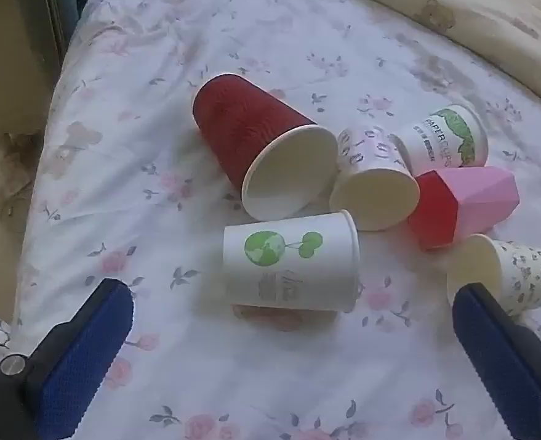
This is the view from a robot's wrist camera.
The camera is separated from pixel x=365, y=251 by 11.9 inches.
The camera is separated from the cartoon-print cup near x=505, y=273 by 8.8 inches.
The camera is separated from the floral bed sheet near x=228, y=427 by 8.2 inches.
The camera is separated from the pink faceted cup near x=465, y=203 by 10.3 inches.
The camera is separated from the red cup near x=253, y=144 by 10.2 inches.
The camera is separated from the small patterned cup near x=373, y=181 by 10.8 inches.
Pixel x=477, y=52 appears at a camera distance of 18.7 inches.
